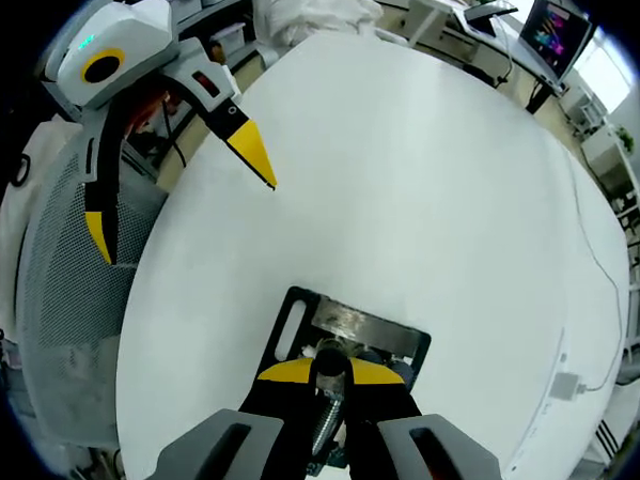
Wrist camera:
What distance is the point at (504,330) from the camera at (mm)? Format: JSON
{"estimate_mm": 175}
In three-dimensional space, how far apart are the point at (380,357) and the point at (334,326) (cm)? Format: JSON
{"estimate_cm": 3.9}
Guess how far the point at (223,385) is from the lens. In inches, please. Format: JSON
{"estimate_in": 6.6}
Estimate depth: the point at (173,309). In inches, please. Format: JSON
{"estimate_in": 7.4}
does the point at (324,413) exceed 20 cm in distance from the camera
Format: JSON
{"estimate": false}
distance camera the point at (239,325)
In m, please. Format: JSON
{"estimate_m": 0.185}
